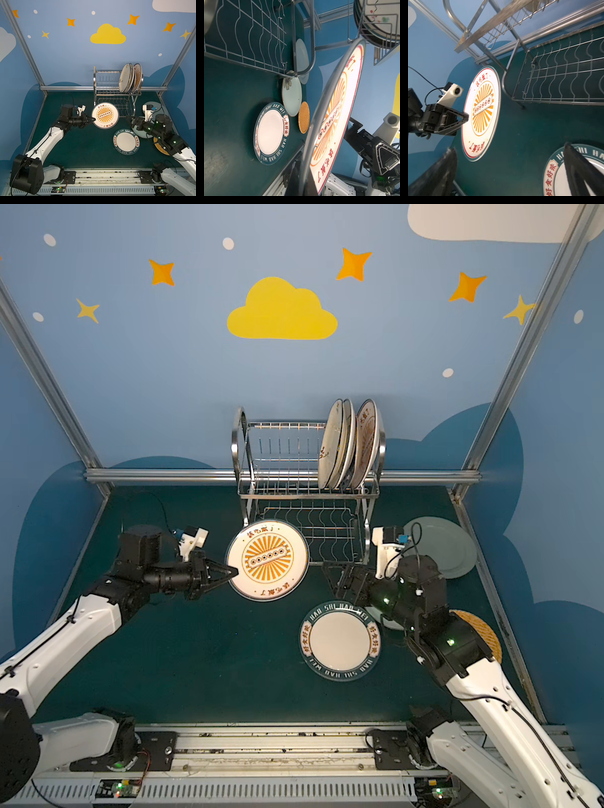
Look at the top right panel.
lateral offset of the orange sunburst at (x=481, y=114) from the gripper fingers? That's 5.6 centimeters left.
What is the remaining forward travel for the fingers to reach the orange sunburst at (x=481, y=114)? 13.2 centimeters from the fingertips.
